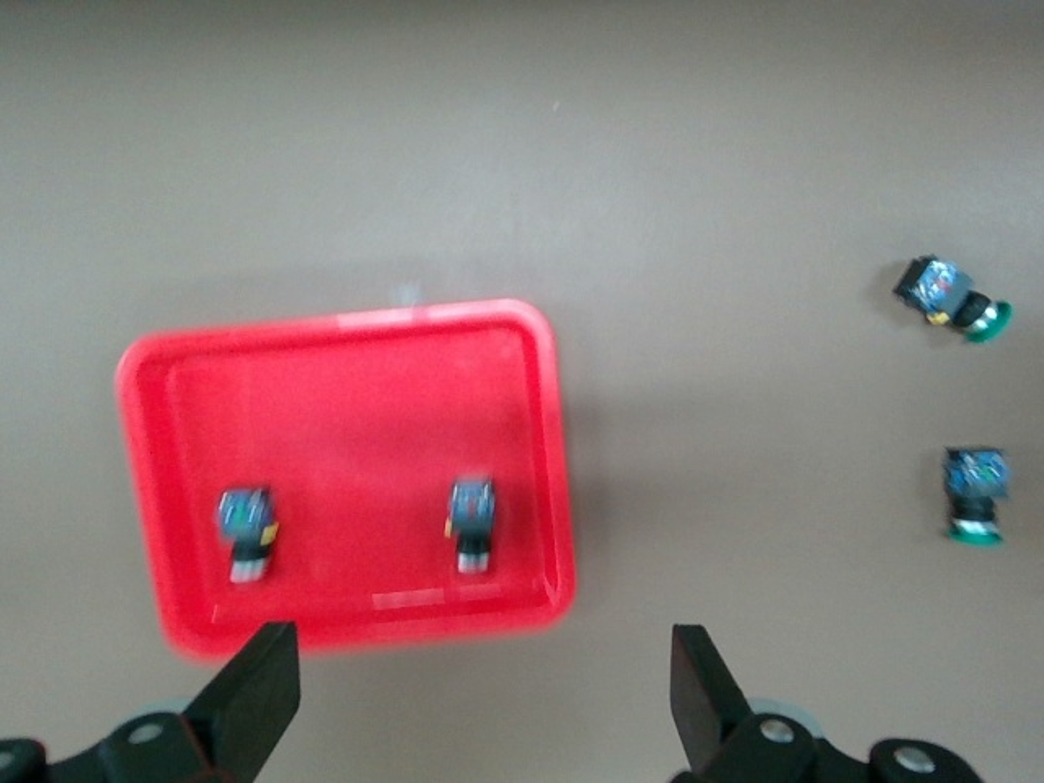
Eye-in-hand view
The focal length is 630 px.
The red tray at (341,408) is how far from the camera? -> Somewhere near 50.6 centimetres.
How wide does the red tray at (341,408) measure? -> It's about 33.1 centimetres across.
